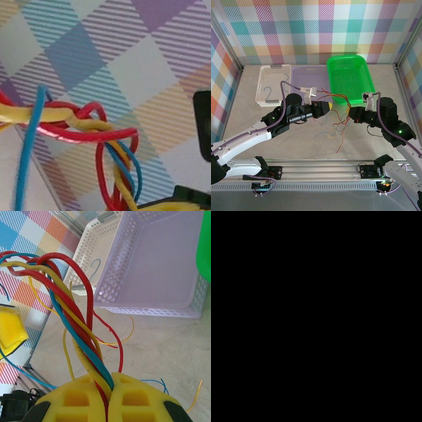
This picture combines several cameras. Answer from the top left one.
How much distance separates the camera from point (71,14)?
Answer: Depth: 0.71 m.
Point (13,79) and point (4,151): which of them is farther from the lens?
Answer: I think point (13,79).
Roughly how far is point (71,14) from point (57,157) in the actual scene?
Answer: Straight line: 0.25 m.
Is it point (57,157) or point (55,207) that's closer to the camera?
Answer: point (55,207)
